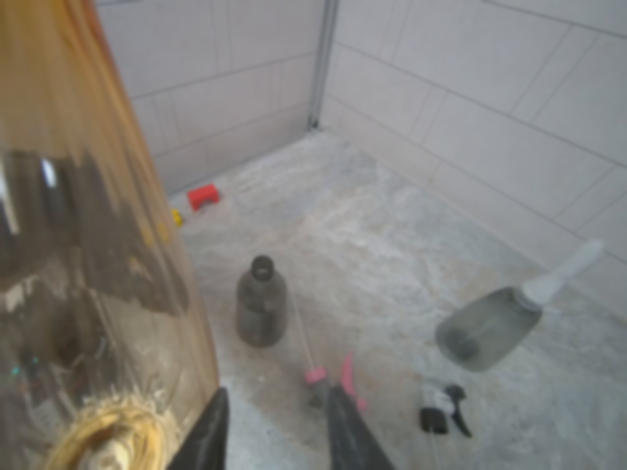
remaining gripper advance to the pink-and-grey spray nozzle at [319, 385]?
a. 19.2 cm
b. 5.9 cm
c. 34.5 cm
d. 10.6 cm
a
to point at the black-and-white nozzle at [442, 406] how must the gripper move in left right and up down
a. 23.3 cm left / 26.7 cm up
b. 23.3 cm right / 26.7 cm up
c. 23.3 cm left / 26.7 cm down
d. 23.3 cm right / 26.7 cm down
d
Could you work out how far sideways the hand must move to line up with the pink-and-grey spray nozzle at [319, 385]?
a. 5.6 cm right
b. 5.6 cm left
a
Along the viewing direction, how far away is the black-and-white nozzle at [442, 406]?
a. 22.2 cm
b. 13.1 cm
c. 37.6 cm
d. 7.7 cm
c
